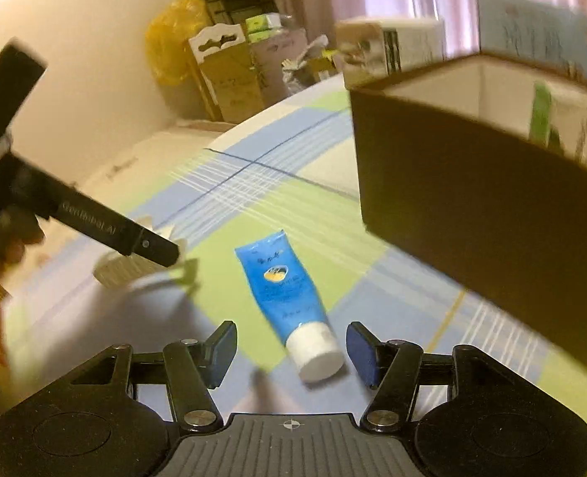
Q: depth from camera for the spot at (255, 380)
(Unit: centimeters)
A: 17.2cm.
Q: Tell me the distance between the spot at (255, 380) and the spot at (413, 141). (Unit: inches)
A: 6.5in.
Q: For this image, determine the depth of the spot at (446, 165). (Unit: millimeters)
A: 151mm.
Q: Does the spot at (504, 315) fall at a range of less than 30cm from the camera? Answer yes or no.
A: Yes.
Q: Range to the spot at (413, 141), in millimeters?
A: 161mm.
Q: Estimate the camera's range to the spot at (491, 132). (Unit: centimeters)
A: 11.8cm.
